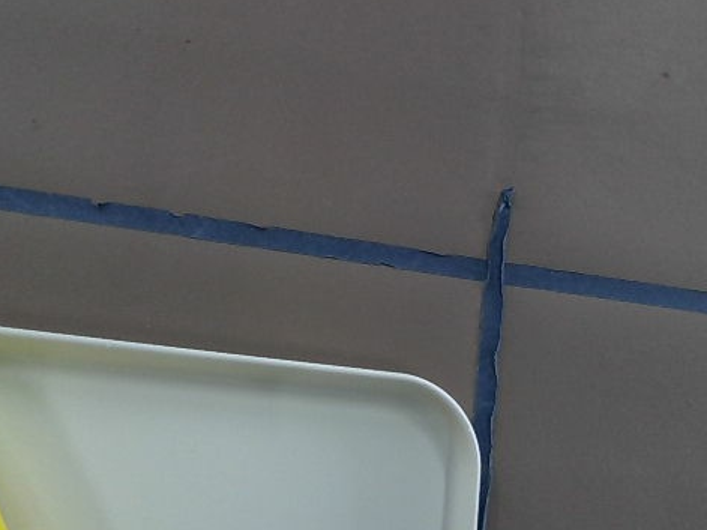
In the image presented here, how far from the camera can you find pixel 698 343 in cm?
30.3

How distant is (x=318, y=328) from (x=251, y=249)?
0.140 ft

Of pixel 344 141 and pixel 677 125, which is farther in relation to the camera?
pixel 677 125

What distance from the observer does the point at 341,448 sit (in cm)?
27.3

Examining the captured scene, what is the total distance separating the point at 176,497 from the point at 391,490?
81 mm

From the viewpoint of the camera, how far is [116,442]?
26.6 cm

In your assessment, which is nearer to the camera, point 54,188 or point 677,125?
point 54,188

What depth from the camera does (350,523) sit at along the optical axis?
0.267m

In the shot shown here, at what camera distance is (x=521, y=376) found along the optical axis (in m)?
0.291

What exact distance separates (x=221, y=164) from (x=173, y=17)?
0.071 metres

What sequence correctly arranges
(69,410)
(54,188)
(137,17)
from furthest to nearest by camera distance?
(137,17)
(54,188)
(69,410)

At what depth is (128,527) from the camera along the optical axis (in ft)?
0.850

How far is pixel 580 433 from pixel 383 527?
9.1 centimetres

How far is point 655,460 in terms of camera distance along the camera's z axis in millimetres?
288

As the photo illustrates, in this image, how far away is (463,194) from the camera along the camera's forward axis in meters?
0.307

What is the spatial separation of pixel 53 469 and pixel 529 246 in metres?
0.210

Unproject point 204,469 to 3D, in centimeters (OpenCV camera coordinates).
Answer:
(-5.6, 7.7, 26.7)

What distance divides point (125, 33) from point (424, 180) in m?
0.142

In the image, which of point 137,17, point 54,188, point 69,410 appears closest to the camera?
point 69,410

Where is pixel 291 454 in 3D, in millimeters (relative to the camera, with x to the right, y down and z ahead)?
(-24, 73, 271)

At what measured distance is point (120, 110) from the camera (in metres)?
0.299

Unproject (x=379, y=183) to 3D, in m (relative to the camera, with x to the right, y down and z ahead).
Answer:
(0.011, -0.035, 0.304)

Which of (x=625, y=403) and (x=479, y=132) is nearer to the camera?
(x=625, y=403)
